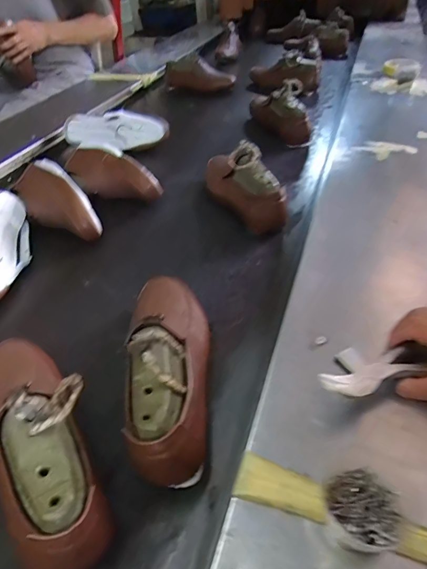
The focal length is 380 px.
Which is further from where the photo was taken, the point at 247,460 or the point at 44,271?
the point at 44,271

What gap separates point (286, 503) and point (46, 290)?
45.9 cm

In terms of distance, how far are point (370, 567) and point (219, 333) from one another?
268mm

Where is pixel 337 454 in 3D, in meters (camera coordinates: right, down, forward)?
(0.106, 0.144, 0.320)

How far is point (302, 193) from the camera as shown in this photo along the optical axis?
750 millimetres

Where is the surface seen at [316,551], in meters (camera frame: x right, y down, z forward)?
(0.074, 0.191, 0.268)

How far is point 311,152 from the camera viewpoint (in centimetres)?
88.5

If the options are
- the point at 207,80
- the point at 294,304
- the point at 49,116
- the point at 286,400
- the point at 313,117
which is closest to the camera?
the point at 286,400

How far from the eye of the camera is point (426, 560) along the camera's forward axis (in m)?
0.259

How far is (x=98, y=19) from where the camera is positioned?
4.340 ft

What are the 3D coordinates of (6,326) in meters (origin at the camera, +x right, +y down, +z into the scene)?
(-0.314, 0.063, 0.570)

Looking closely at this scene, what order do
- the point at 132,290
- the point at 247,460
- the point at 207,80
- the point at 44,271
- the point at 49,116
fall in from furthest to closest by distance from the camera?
the point at 207,80 → the point at 49,116 → the point at 44,271 → the point at 132,290 → the point at 247,460

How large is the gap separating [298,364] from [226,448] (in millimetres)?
110

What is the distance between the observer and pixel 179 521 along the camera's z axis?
1.070 feet

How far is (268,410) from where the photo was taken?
352 mm

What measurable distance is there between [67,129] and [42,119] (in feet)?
0.990

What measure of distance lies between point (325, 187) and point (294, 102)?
33.4cm

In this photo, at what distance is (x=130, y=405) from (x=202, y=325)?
0.142 meters

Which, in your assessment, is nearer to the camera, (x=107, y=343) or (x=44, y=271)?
(x=107, y=343)

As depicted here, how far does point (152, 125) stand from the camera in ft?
2.925

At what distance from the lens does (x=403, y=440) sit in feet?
1.072

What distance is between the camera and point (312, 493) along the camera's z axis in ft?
0.966

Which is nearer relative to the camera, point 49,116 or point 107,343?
point 107,343
